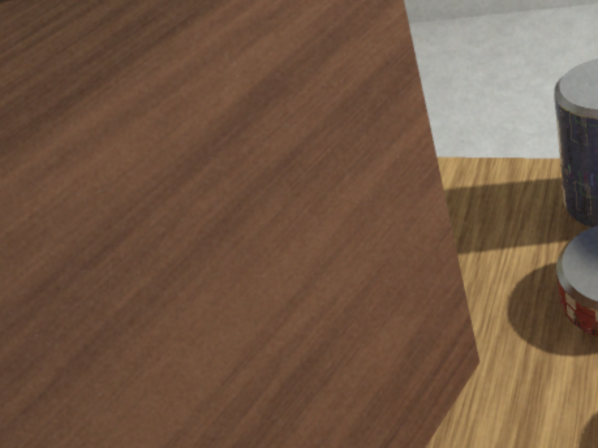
- What distance separates the point at (146, 179) from the camera in mm?
= 267
- What distance separates the point at (396, 16) from the camera in mm?
= 354
- What distance separates the point at (575, 271) from the camera in mm?
= 506
- What distance separates the point at (467, 224) from the camera in mm?
= 621
- What distance separates the point at (460, 249) from the camera in mm?
= 602
